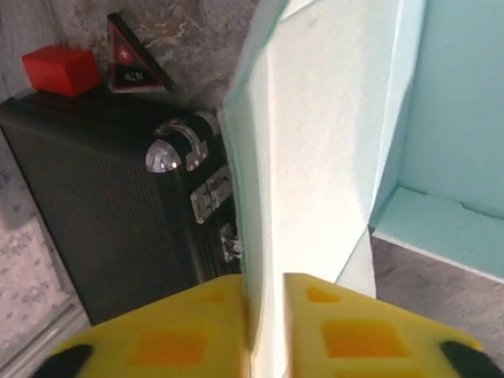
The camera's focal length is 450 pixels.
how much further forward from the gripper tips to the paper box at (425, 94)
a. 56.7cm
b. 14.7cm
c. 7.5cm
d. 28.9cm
b
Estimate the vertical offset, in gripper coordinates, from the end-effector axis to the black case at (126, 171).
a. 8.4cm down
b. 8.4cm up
a
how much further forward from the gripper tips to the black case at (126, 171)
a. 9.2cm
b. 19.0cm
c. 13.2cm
b
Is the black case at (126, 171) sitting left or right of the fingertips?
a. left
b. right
a
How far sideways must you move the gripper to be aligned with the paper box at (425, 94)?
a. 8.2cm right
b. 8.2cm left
a
